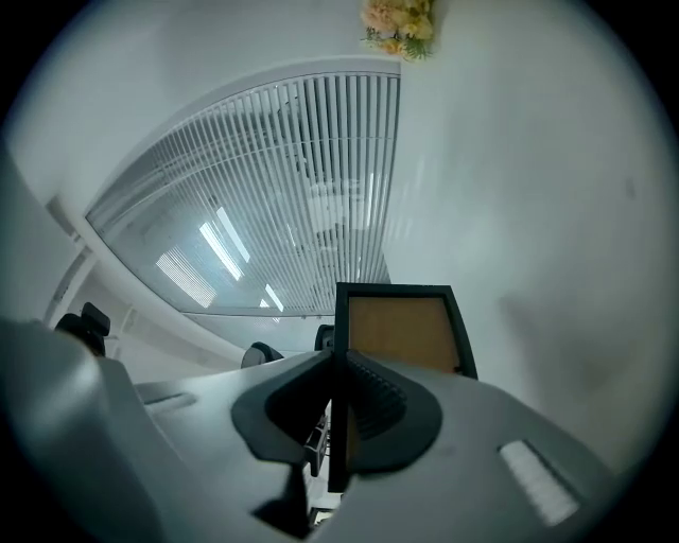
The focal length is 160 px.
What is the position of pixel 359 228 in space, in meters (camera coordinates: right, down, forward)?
(0.070, -0.147, 0.553)

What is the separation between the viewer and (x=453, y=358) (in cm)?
10.2

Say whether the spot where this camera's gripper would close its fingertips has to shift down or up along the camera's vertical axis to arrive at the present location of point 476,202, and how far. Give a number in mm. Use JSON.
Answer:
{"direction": "up", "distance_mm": 124}

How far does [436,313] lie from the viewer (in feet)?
0.380

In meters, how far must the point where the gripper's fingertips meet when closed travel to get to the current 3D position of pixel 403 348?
0.055

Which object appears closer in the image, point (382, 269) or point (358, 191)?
point (358, 191)

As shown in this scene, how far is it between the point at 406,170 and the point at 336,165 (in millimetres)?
193

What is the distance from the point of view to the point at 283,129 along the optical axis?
315mm

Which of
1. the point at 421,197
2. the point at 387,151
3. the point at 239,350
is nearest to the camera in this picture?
the point at 421,197

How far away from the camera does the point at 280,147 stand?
34.9cm

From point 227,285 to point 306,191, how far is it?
0.715 m

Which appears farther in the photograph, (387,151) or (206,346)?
(206,346)

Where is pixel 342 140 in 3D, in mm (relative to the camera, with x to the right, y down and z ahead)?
(7, -330, 342)

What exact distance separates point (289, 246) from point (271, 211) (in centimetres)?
15.9

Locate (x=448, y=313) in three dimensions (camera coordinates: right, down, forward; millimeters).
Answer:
(90, 36, 115)

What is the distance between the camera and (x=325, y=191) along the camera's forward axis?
1.475 feet

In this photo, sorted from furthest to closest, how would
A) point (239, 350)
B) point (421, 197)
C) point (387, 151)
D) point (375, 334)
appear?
point (239, 350) > point (387, 151) > point (421, 197) > point (375, 334)

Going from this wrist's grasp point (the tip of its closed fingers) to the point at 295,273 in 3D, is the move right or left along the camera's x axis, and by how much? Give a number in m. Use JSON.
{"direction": "left", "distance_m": 0.197}

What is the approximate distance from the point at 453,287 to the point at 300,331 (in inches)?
50.93

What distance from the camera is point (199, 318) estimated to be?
118.9 centimetres

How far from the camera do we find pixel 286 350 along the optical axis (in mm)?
1874

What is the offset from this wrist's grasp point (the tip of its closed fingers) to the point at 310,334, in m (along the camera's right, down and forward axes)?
(-0.247, 0.514, 1.228)

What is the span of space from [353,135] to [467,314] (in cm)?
44.3

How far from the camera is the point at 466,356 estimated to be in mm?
97

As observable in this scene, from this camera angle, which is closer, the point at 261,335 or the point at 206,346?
the point at 261,335

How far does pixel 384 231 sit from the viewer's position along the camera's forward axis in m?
0.560

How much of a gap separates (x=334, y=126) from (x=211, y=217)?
1.696 ft
